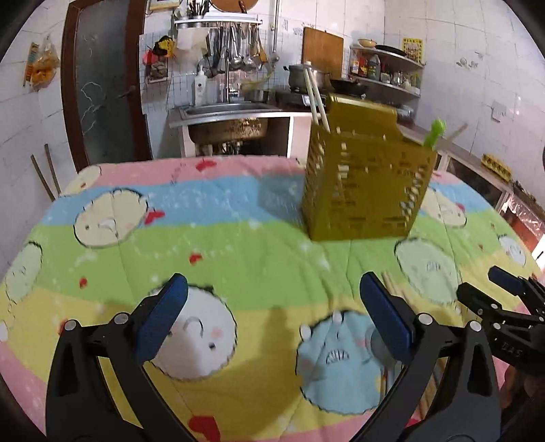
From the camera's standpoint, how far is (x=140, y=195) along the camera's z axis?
0.963ft

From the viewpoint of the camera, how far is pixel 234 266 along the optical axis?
20.7 cm

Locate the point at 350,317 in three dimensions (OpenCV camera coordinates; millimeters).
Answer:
(70, 91, 165)

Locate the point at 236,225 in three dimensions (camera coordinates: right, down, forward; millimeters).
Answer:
(-43, 12, 253)

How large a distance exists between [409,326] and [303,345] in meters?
0.109

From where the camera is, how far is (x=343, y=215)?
22.6 centimetres

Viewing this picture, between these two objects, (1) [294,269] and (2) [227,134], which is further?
(2) [227,134]

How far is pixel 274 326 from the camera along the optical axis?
159 mm

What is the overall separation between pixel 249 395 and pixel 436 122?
0.320 metres

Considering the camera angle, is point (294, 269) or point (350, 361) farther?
point (294, 269)

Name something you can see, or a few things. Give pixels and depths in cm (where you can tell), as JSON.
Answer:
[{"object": "yellow slotted utensil holder", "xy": [366, 183], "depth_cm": 20.6}, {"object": "sink counter", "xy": [232, 112], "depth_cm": 88.1}, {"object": "metal spoon", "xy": [383, 343]}]

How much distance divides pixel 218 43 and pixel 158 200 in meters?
1.314

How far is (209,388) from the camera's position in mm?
111

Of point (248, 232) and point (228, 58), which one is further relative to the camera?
point (228, 58)

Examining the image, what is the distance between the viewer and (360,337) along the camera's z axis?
14.8 centimetres

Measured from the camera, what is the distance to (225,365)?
128 millimetres

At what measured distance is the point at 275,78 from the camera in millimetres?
1324

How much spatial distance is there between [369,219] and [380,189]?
4.0 centimetres
